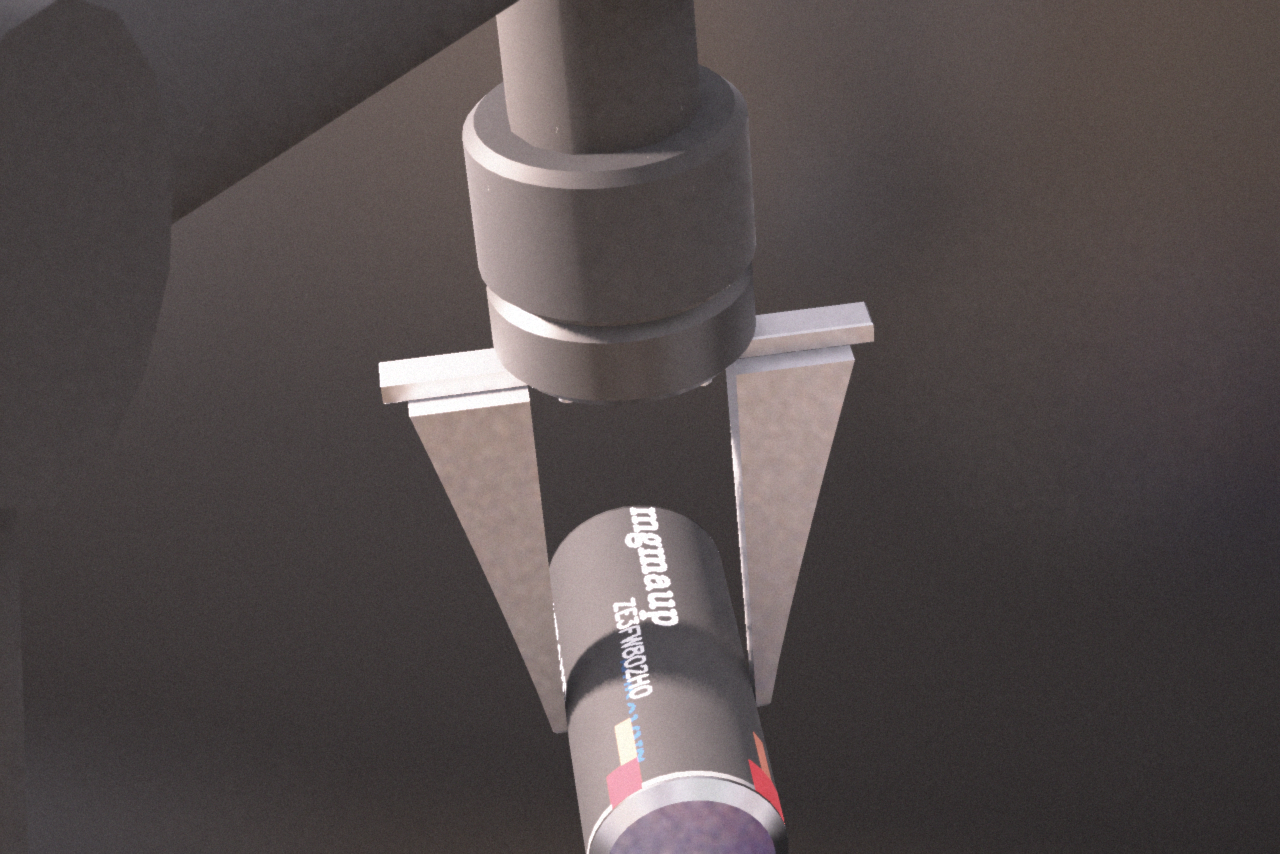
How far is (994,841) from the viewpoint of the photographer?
1038 millimetres

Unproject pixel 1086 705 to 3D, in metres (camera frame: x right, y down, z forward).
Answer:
(0.159, 0.099, 1.004)

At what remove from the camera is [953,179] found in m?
0.93

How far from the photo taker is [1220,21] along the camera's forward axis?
2.905ft

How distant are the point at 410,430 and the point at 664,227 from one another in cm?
36.0

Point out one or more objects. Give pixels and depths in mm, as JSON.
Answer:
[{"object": "can", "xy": [659, 692], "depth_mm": 755}]

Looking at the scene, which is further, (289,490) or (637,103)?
(289,490)

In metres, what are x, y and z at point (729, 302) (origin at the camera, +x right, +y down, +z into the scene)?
(0.022, -0.031, 0.697)

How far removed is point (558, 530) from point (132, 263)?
0.67 m

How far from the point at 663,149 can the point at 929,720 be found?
405 mm

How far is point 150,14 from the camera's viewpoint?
0.39 metres

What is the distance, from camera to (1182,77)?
89.6 cm

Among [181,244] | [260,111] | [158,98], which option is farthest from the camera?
[181,244]

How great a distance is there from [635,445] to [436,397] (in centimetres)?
28.2

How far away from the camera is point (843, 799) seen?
1045mm

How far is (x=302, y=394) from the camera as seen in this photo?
1.02 m

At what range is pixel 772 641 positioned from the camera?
0.77 metres

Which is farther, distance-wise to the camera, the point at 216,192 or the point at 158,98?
the point at 216,192
